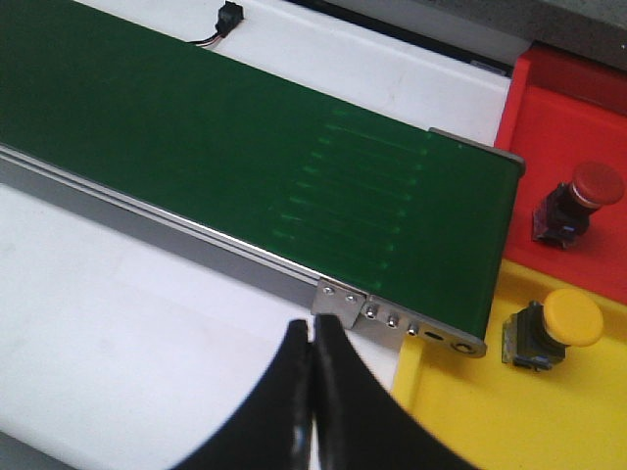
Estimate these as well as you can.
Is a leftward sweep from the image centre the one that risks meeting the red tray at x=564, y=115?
No

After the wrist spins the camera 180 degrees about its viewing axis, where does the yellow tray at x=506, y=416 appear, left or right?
Left

